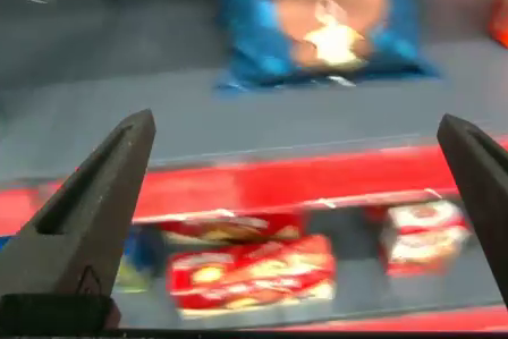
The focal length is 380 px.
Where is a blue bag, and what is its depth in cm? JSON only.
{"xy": [321, 10], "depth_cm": 30.8}
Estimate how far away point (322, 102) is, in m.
0.347
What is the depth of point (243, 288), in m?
0.560
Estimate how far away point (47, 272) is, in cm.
6.8
